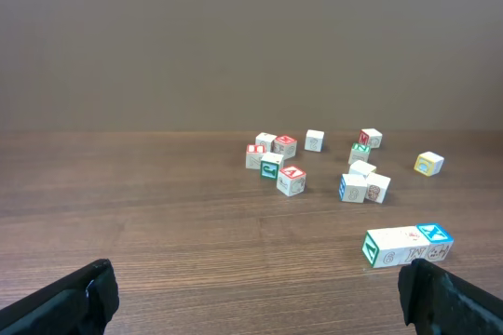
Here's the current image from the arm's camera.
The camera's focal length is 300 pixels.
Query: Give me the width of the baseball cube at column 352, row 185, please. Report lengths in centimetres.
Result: 3.6 centimetres
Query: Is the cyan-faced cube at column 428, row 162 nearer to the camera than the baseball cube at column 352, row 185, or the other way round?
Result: the baseball cube
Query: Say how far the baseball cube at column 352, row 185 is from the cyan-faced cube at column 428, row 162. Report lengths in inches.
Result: 7.3 inches
